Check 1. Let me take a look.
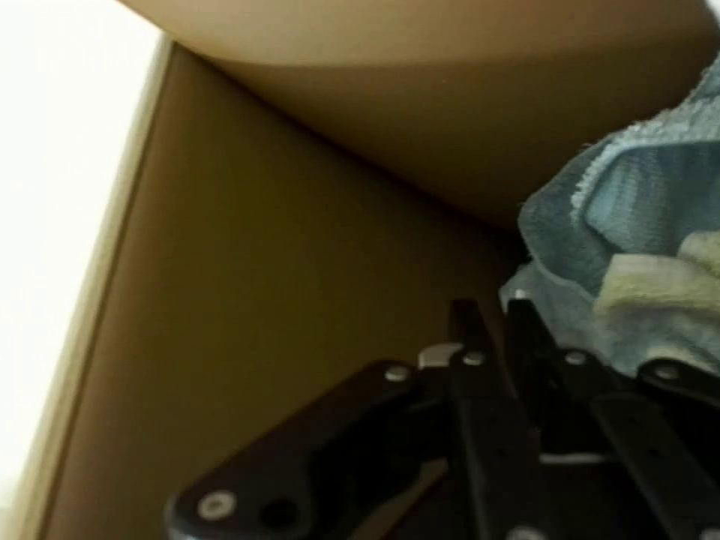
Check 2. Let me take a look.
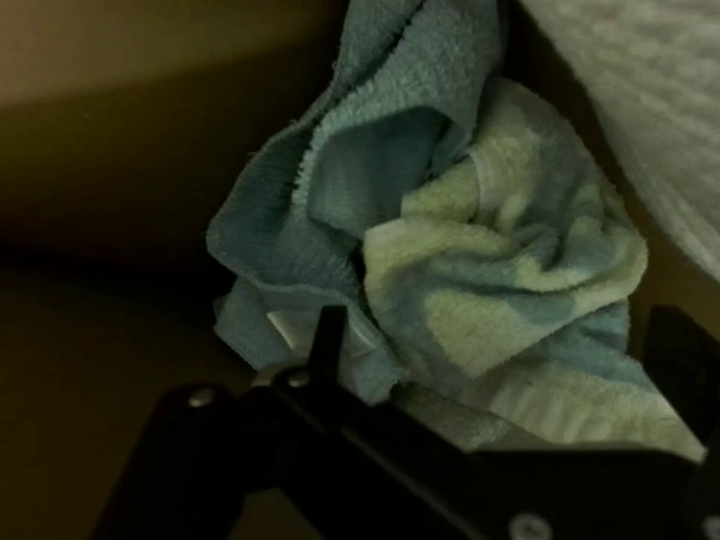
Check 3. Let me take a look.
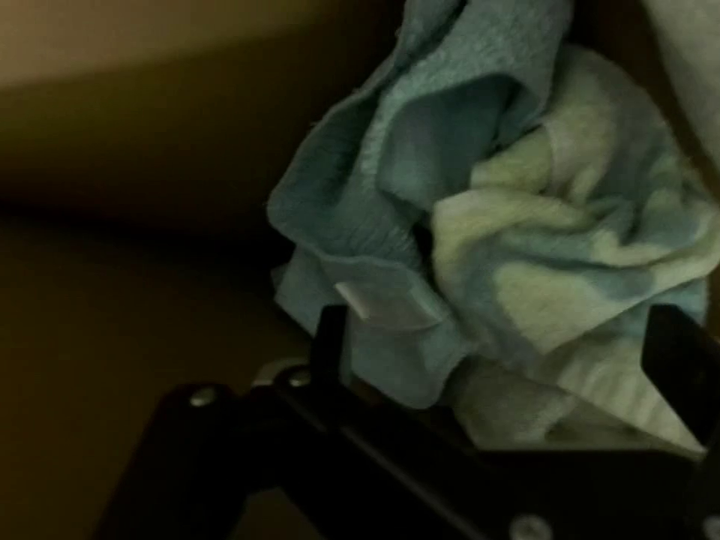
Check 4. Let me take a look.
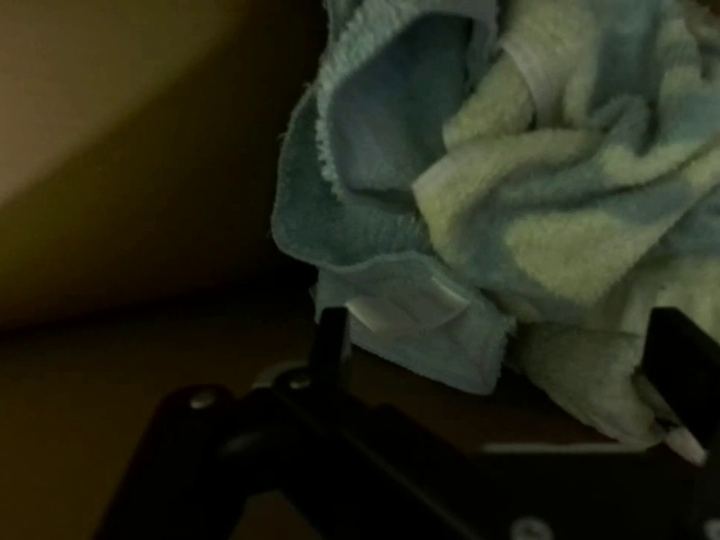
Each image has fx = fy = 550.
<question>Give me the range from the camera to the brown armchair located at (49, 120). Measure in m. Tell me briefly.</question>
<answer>0.169 m from the camera.</answer>
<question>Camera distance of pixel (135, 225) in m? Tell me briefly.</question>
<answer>About 0.207 m.</answer>
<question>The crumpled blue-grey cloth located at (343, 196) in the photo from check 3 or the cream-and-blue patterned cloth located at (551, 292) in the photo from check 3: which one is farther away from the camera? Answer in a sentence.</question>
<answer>The crumpled blue-grey cloth is further away.</answer>
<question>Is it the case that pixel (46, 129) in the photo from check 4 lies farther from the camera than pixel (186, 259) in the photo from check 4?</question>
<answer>no</answer>
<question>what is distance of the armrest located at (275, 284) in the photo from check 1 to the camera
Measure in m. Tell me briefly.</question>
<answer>0.203 m or so.</answer>
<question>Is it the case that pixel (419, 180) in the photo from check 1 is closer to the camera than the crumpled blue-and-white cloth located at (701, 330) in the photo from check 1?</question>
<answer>no</answer>
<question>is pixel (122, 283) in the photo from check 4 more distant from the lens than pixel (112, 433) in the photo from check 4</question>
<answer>yes</answer>
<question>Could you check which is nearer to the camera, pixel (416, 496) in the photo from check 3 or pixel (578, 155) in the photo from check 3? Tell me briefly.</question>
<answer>Pixel (416, 496) in the photo from check 3.</answer>
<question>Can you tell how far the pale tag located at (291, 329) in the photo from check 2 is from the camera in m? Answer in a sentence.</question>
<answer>It's roughly 0.192 m from the lens.</answer>
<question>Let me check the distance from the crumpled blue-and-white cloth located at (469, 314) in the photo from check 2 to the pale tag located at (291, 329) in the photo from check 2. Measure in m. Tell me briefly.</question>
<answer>Best guess: 0.062 m.</answer>
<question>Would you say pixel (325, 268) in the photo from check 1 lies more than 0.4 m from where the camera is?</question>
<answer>no</answer>
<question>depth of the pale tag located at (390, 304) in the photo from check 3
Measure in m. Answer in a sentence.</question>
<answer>The camera is 0.200 m from the pale tag located at (390, 304) in the photo from check 3.</answer>
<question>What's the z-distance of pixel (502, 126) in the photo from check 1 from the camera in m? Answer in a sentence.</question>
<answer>I'd say 0.238 m.</answer>
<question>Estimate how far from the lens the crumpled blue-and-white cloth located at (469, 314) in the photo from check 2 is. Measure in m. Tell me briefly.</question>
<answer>Roughly 0.190 m from the viewpoint.</answer>
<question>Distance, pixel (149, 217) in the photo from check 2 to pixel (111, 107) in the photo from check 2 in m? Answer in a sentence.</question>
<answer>It's about 0.056 m.</answer>
